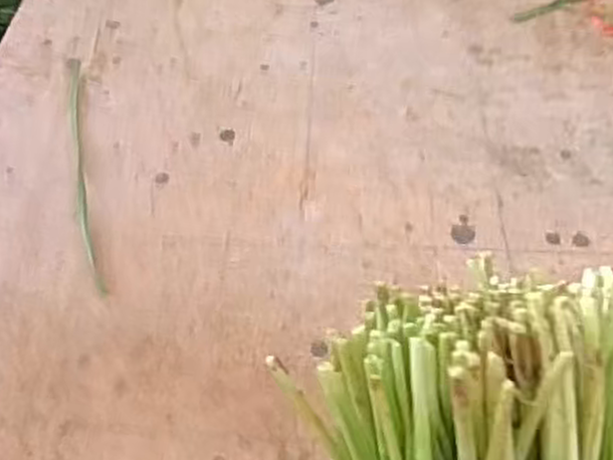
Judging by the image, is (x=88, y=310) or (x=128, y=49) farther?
(x=128, y=49)

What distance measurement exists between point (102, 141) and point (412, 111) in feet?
0.87

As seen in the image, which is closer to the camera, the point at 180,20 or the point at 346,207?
the point at 346,207

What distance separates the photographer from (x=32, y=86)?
2.253ft

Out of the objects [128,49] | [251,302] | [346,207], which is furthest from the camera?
[128,49]

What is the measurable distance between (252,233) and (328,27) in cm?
26.2

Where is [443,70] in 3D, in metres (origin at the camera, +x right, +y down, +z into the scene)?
(0.122, -0.144, 0.703)

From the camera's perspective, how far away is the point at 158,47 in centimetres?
72.9

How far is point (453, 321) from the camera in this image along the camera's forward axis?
304mm

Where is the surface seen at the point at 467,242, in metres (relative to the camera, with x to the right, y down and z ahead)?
(0.116, 0.008, 0.575)

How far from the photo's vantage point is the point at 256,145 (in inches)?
25.27

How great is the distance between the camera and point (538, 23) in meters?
0.74

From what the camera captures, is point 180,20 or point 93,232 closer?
point 93,232

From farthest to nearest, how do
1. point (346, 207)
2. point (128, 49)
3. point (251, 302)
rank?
point (128, 49) → point (346, 207) → point (251, 302)

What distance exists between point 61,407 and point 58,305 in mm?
79

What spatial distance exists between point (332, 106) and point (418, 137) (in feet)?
0.26

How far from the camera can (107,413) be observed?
48.9cm

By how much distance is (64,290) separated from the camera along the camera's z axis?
54.7cm

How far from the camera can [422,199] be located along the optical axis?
0.60 metres

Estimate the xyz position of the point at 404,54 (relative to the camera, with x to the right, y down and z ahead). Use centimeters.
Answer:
(8.9, -16.2, 71.6)

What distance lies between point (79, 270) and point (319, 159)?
21.0cm

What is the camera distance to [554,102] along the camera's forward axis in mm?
675

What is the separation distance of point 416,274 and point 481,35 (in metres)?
0.29
